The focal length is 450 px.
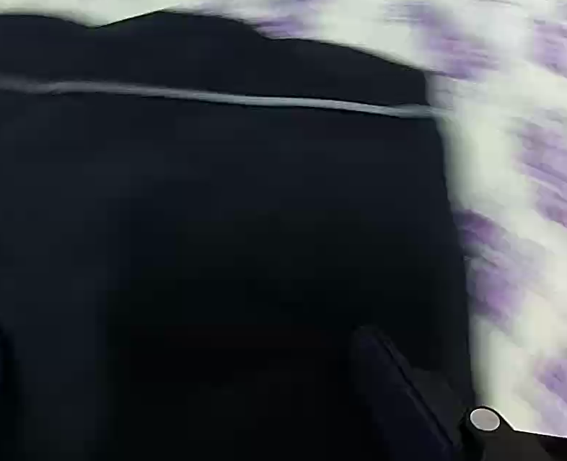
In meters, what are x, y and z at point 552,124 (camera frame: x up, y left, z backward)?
(0.057, -0.161, -0.221)

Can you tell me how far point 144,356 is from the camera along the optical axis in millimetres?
117

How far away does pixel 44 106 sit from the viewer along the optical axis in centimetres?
12.8

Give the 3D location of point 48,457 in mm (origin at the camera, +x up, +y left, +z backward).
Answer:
(-65, 61, -99)

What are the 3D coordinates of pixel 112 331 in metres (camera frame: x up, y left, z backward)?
(-0.029, 0.047, -0.116)

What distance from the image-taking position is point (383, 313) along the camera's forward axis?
14.4 cm

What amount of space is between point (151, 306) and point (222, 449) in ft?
0.153

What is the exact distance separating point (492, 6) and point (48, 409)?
0.300 m

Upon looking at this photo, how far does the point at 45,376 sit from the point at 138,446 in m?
0.033

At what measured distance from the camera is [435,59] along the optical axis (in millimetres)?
198

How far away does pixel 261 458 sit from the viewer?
0.118m

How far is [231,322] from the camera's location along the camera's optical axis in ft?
0.420

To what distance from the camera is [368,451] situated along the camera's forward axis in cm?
12.7

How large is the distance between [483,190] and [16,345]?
0.616ft

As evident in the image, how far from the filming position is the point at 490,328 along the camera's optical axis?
0.539 ft

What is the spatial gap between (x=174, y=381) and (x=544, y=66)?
27.2 centimetres

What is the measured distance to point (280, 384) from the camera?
0.415 ft

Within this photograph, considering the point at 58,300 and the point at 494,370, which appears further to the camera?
the point at 494,370

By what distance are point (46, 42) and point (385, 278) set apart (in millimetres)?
147
